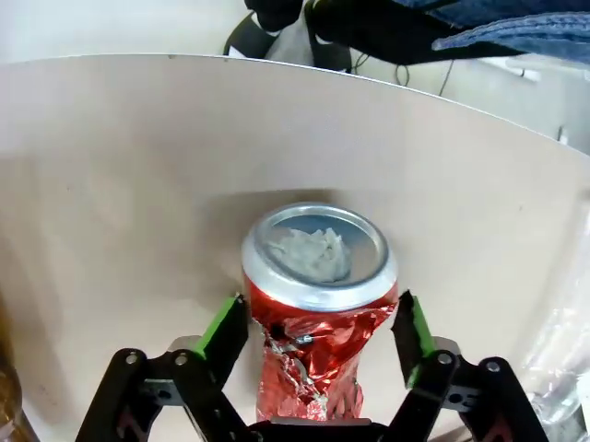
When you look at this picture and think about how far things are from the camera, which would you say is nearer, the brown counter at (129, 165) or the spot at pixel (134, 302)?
brown counter at (129, 165)
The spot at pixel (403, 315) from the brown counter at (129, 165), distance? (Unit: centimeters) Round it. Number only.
12
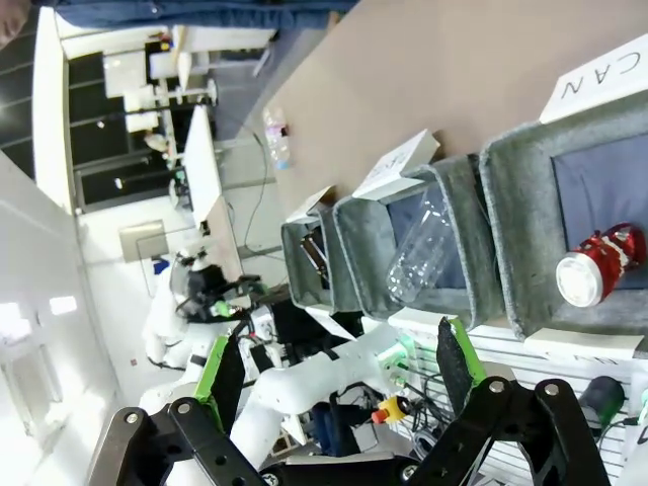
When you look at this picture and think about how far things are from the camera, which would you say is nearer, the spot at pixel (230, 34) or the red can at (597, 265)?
red can at (597, 265)
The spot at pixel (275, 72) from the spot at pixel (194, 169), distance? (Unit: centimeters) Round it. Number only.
126
